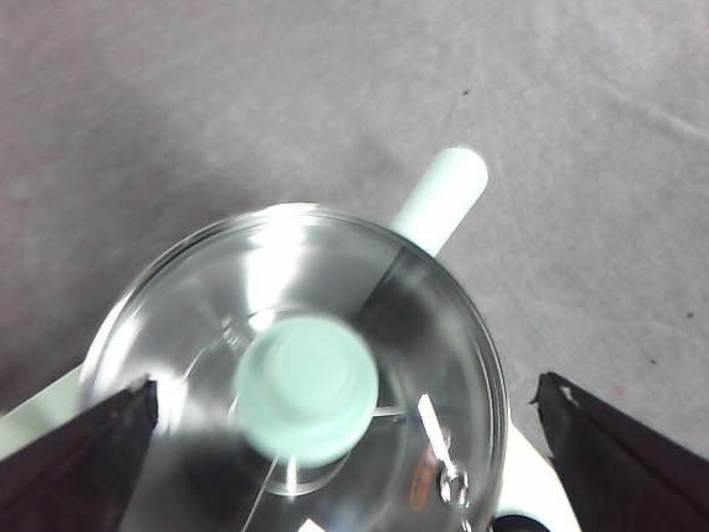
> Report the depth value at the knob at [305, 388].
171 mm
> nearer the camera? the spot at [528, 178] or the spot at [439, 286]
the spot at [439, 286]
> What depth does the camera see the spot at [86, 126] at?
400 mm
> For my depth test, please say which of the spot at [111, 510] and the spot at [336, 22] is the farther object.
the spot at [336, 22]
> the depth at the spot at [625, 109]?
483 mm
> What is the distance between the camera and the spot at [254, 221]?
229 mm
